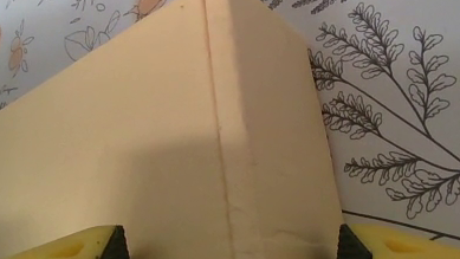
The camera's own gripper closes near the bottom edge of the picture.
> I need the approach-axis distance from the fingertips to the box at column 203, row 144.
0.8 centimetres
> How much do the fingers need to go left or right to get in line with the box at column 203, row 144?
left by 0.6 centimetres
